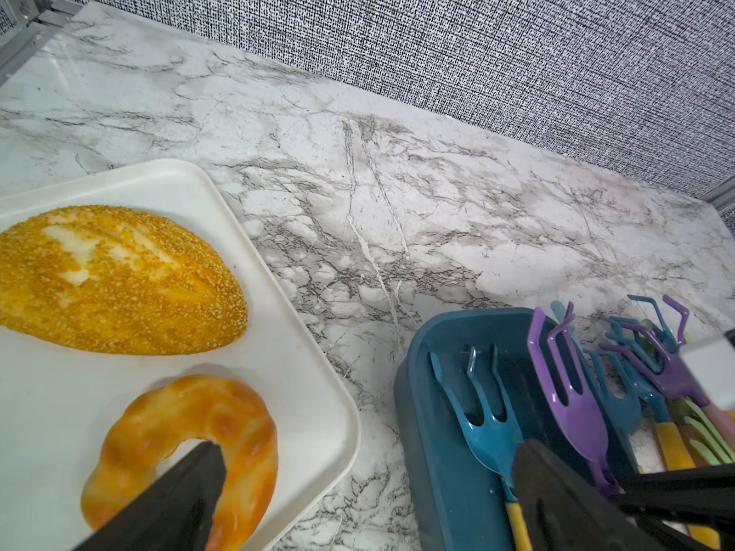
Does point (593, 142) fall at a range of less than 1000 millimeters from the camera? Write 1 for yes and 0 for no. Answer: 1
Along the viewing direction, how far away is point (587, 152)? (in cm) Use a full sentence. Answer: Measured from the camera, point (587, 152) is 56.4 centimeters away.
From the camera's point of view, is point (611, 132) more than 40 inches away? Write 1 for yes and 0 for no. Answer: 0
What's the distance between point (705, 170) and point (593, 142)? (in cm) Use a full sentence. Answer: In the real scene, point (705, 170) and point (593, 142) are separated by 25.0 centimeters, point to point.
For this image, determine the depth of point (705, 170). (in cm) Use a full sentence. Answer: Point (705, 170) appears at a camera distance of 59.5 centimeters.
